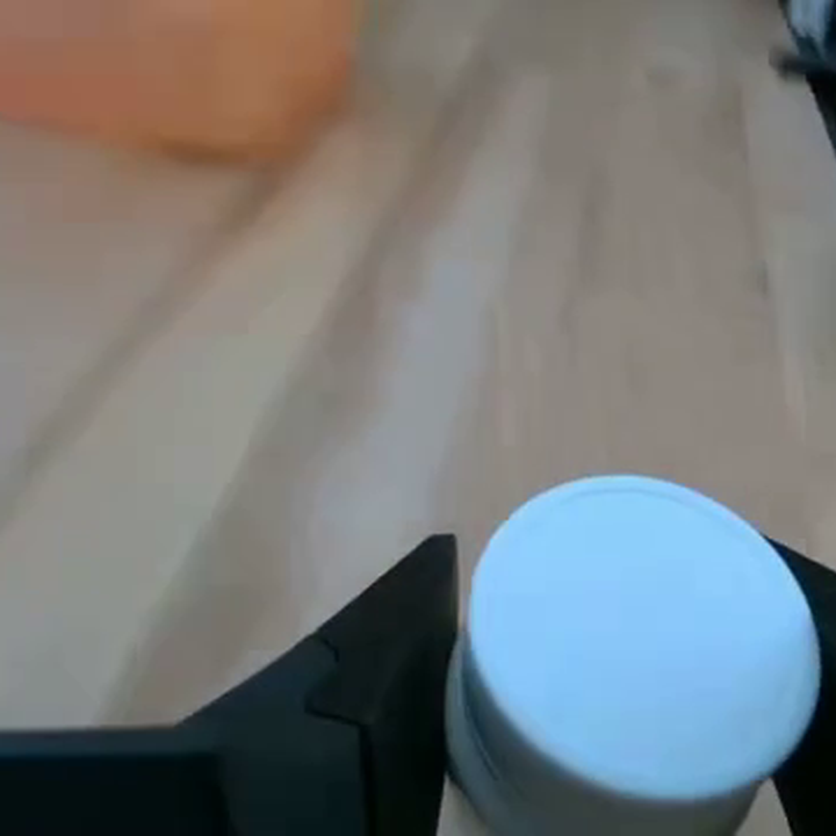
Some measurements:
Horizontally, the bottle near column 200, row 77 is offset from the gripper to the left.
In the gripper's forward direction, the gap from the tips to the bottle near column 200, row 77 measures 17.6 cm.
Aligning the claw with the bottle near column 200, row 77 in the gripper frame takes 11.5 cm to the left and 8.0 cm up.
